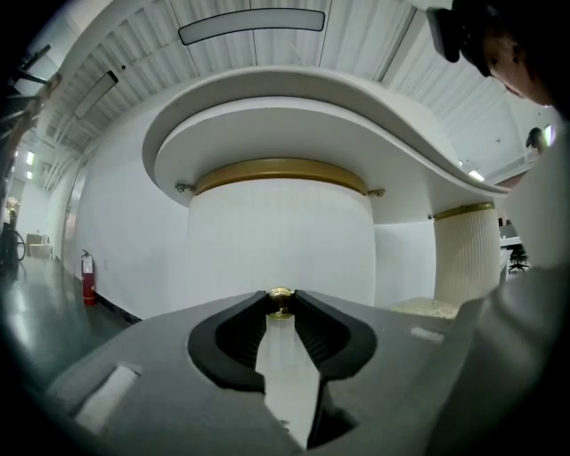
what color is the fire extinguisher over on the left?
the fire extinguisher is red.
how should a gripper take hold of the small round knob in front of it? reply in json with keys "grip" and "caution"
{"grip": "close both fingers evenly around the sides of the knob", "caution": "pull gently and straight so the fingers don't slip off or scratch the finish"}
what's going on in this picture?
a gripper with black fingers is at a shiny knob on a curved white piece of furniture, in a large room with part of a person's face at the upper right.
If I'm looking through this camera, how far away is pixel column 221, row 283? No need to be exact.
Approximately 12 cm.
